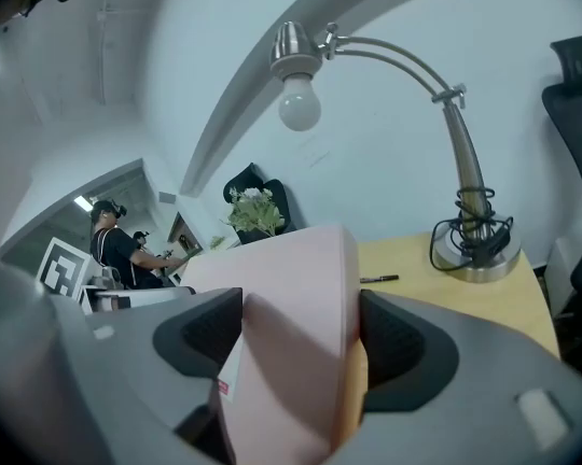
From the camera, how far is the spot at pixel (290, 298) in mm?
=> 87
Is point (167, 175) nearer to the camera than point (351, 315), or the other way round?
=> point (351, 315)
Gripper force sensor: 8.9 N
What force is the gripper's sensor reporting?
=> 8.9 N
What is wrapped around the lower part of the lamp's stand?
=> A black cord
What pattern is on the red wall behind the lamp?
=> The wall behind the lamp isn't red; it is a plain, pale white or bluish colour.
Which is closer: point (380, 148), point (264, 339)?
=> point (264, 339)
How far is point (264, 339) located from the spot at pixel (290, 298) in mm?
=> 33
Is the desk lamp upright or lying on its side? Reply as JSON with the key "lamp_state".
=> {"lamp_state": "upright"}
